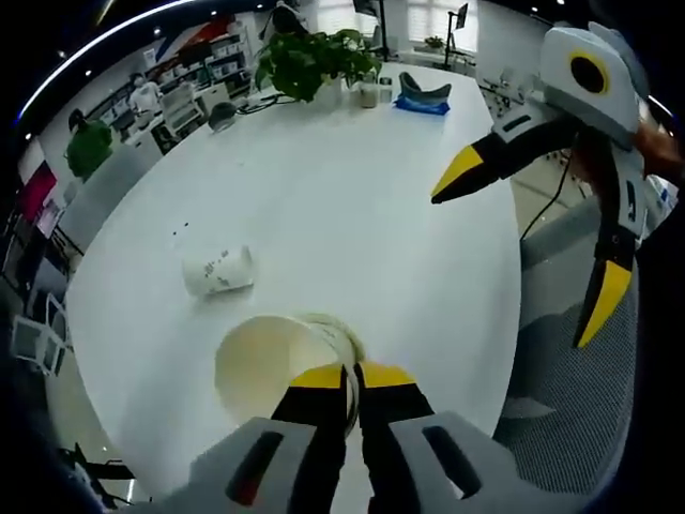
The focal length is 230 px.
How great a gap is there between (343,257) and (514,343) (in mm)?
264

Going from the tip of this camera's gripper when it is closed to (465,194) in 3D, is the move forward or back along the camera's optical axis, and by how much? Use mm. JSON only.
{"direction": "forward", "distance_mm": 24}

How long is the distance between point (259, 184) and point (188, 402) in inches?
16.05

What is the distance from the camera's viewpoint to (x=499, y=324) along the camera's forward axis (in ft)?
0.777

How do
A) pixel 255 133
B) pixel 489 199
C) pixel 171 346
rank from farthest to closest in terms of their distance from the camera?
1. pixel 255 133
2. pixel 489 199
3. pixel 171 346

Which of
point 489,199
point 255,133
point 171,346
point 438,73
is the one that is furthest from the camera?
point 438,73

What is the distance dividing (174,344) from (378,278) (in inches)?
12.53

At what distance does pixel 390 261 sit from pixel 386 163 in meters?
0.232

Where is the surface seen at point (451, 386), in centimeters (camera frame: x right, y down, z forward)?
(11.6, 14.6, 20.7)

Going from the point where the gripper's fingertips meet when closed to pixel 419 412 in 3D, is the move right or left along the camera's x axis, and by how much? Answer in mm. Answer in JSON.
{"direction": "right", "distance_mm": 27}

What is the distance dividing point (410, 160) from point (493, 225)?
0.216 m

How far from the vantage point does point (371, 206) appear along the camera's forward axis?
0.360 metres

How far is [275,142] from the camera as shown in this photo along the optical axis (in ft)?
1.698

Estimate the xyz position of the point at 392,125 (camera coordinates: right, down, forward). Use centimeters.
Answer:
(11.8, -35.3, 52.8)

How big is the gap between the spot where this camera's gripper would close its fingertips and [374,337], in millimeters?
134

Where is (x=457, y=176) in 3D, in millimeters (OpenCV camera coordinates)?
(76, -56, 137)

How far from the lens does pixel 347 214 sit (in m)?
0.352

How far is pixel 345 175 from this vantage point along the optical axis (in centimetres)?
41.0

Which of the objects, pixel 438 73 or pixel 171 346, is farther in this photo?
pixel 438 73

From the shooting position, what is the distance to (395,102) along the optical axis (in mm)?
611

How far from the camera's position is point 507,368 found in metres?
0.204

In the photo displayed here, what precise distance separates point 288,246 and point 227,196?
0.704 ft

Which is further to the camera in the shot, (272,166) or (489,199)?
(272,166)

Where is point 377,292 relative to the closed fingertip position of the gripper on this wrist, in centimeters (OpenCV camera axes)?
(3.8, -0.6, 15.4)

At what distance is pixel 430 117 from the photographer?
56.6 cm

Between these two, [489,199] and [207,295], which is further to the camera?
[489,199]

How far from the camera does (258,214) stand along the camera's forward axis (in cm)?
36.9
